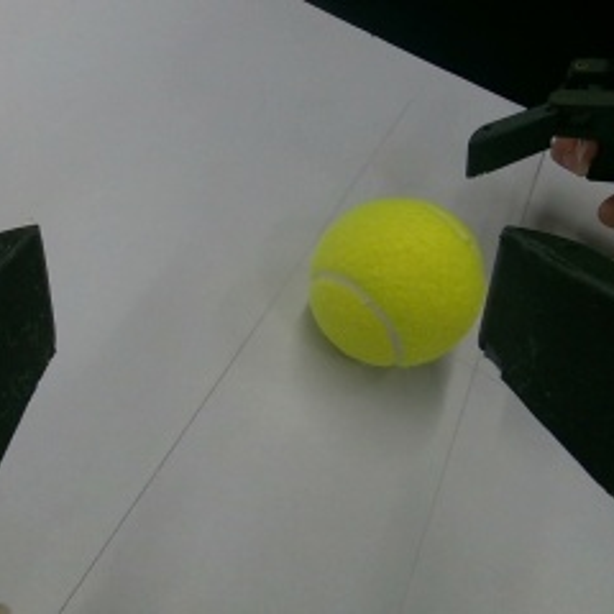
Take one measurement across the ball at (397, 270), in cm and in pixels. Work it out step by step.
Actual size ≈ 6.1 cm
Edge pixels: (397, 198), (397, 364)
Size in pixels = 364 − 198 = 166 px
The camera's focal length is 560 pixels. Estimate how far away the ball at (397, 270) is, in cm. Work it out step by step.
Depth = focal length × actual size ÷ size in pixels = 560 × 6.1 ÷ 166 = 20.6 cm
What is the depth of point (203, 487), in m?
0.188
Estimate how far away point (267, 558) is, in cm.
17.9
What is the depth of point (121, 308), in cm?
22.3
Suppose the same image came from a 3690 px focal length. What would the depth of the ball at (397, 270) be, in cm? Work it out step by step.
Depth = focal length × actual size ÷ size in pixels = 3690 × 6.1 ÷ 166 = 135.6 cm
